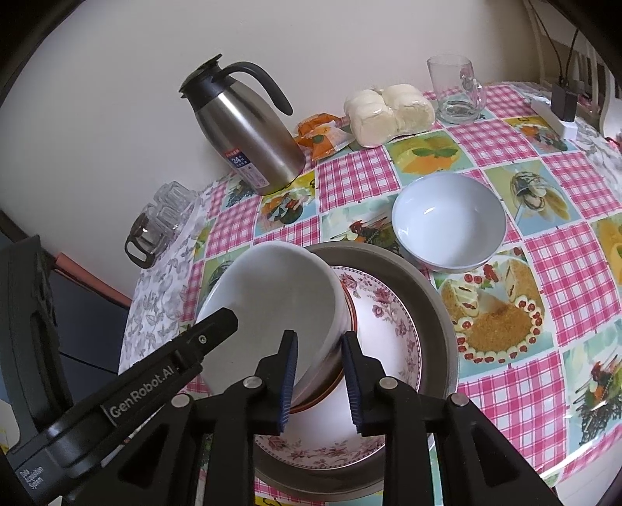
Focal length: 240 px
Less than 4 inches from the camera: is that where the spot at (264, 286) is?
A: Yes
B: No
B
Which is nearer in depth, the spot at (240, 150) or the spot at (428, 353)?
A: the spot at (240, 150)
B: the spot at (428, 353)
B
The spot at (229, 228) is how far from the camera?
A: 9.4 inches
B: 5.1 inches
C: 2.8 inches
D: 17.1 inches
D
